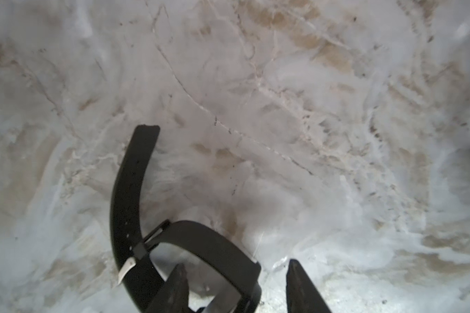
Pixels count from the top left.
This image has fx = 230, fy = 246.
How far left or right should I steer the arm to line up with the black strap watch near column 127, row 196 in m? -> Left by 0.053 meters
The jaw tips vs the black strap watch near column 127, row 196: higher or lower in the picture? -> Lower
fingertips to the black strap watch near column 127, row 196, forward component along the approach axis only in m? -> 0.031 meters
